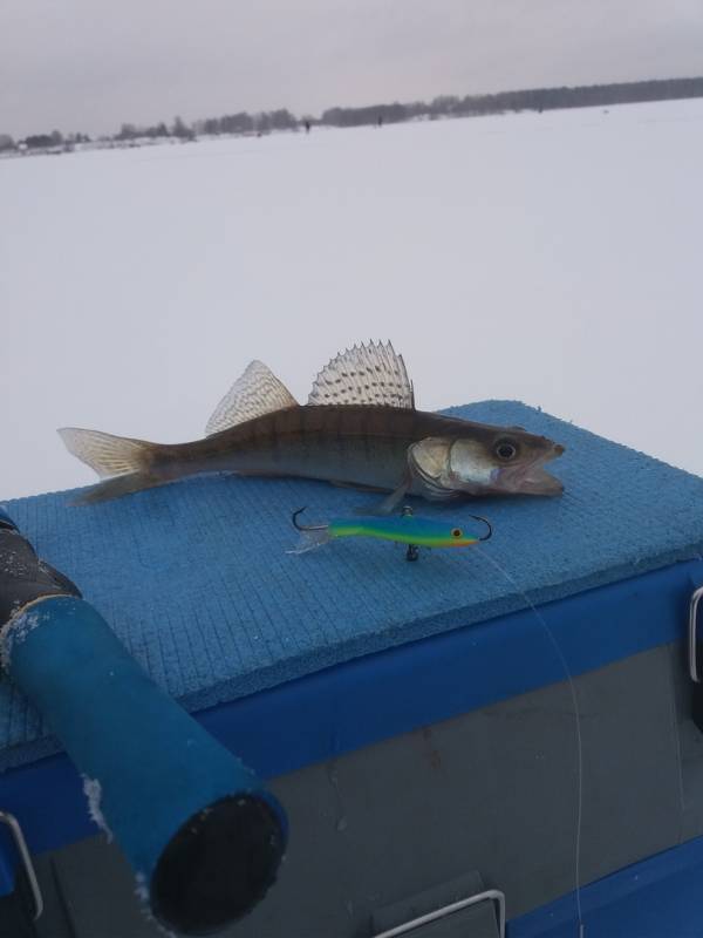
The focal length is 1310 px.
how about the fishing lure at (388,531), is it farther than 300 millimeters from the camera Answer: Yes
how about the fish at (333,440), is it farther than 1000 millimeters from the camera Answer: No
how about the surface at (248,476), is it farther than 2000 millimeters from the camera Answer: No
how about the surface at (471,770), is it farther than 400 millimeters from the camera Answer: Yes
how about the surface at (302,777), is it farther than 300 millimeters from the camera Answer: Yes
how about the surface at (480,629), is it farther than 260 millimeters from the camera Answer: Yes
